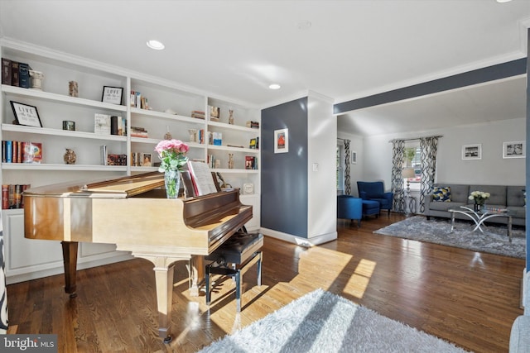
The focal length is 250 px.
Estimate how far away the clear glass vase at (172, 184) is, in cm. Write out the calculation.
Edge pixels: (172, 170), (172, 198)
True size ≈ 21.3 cm
Size in the image = 198 - 170 = 28 px
Depth = focal length * true size / size in the image = 250 * 21.3 / 28 = 190.2 cm
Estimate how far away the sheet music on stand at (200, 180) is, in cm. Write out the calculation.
Edge pixels: (196, 161), (207, 194)
True size ≈ 30.6 cm
Size in the image = sqrt((207 - 196)^2 + (194 - 161)^2) = 35 px
Depth = focal length * true size / size in the image = 250 * 30.6 / 35 = 218.6 cm
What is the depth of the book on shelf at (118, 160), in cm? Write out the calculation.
Edge pixels: (107, 159), (126, 160)
True size ≈ 25.1 cm
Size in the image = sqrt((126 - 107)^2 + (160 - 159)^2) = 19 px
Depth = focal length * true size / size in the image = 250 * 25.1 / 19 = 330.3 cm
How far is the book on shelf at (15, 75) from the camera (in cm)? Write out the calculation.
Edge pixels: (15, 61), (15, 86)
True size ≈ 25.8 cm
Size in the image = 86 - 61 = 25 px
Depth = focal length * true size / size in the image = 250 * 25.8 / 25 = 258.0 cm
